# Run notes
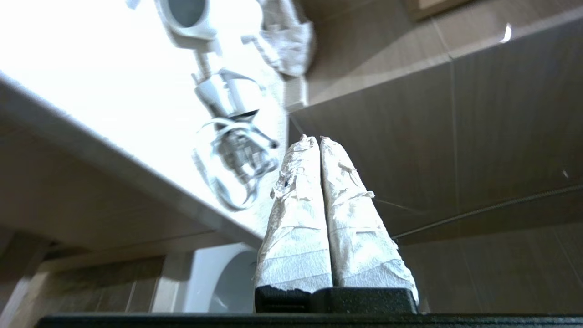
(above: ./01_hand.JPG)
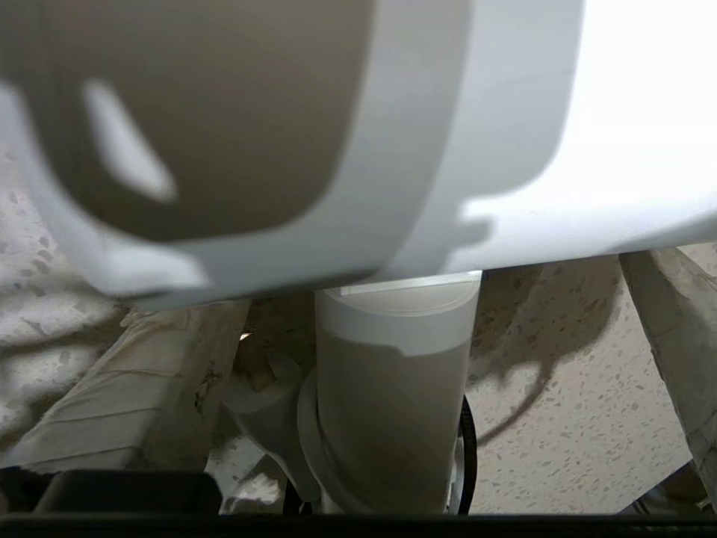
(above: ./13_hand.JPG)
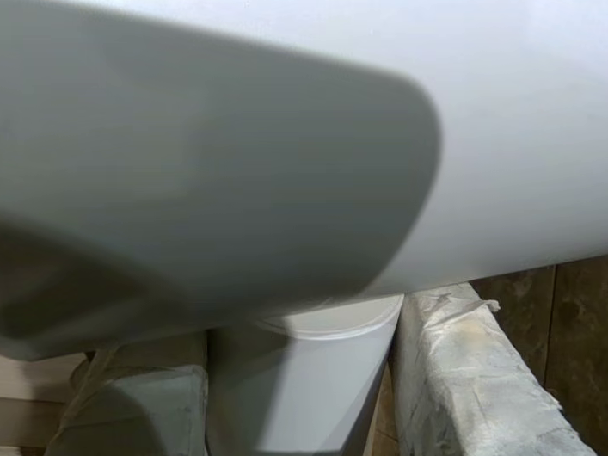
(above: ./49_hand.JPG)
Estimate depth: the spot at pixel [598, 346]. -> 15.2 in.
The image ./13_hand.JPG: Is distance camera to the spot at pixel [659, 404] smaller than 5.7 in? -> No.
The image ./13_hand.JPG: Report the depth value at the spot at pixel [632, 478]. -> 9.6 in.
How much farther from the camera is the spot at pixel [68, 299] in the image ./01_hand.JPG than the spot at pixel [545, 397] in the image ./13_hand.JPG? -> 15.8 in.
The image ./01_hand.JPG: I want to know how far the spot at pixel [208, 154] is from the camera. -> 13.4 in.
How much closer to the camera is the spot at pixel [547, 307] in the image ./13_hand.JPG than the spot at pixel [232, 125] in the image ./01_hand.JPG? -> 8.5 in.
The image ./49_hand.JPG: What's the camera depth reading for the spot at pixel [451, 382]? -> 3.3 in.
